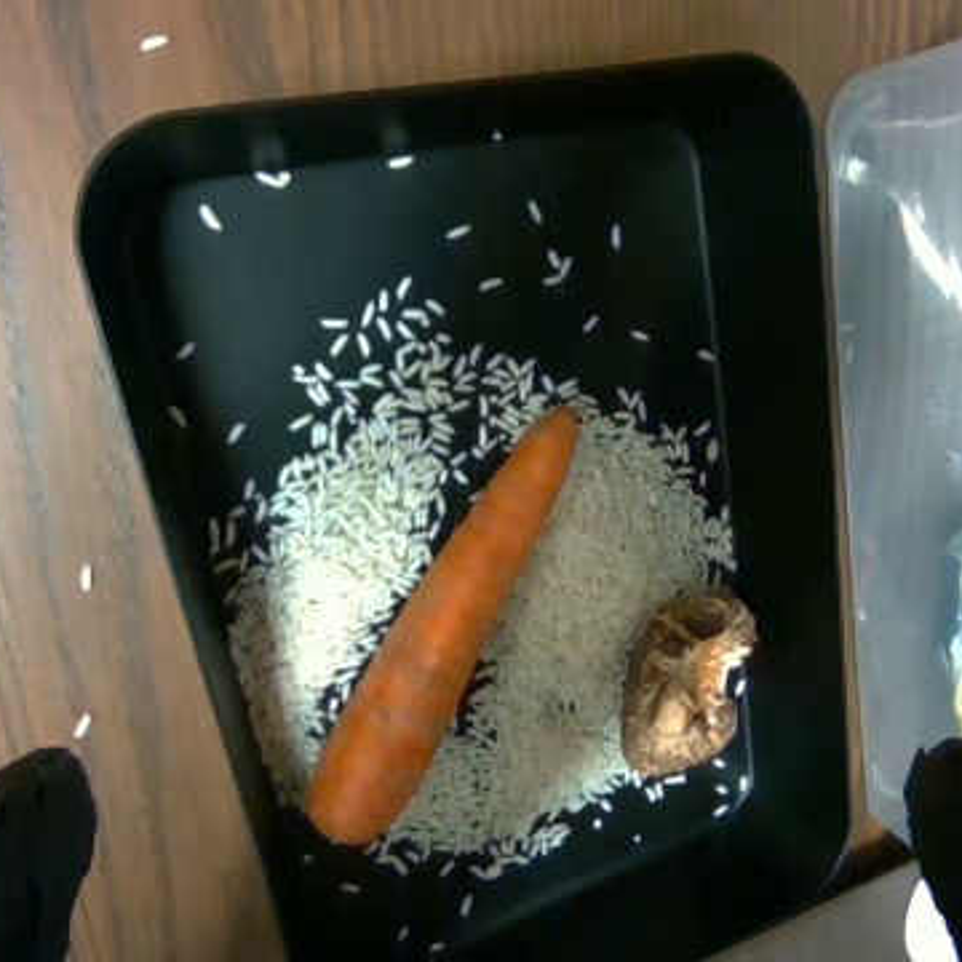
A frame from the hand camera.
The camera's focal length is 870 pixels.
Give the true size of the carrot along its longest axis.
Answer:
I'd say 13.1 cm.
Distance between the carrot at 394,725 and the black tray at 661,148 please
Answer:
Around 18.3 cm.
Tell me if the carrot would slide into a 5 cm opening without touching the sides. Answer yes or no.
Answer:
yes
